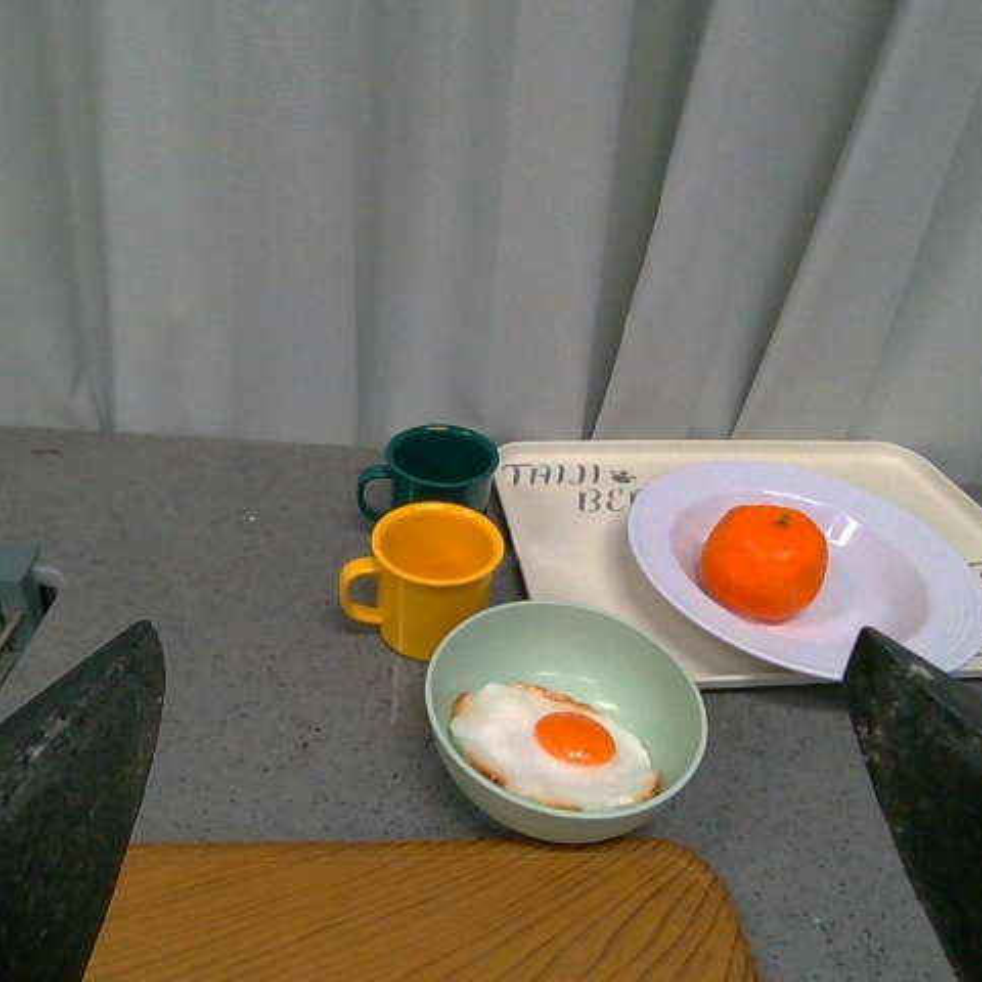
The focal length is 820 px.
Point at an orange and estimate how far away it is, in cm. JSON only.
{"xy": [766, 553], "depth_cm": 50.1}
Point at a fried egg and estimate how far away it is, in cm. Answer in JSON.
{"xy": [530, 737], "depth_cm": 41.7}
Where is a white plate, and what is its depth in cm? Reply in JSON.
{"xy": [899, 582], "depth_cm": 56.3}
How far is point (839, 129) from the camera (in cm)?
56.8
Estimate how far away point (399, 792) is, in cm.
40.8
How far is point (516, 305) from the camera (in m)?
0.621
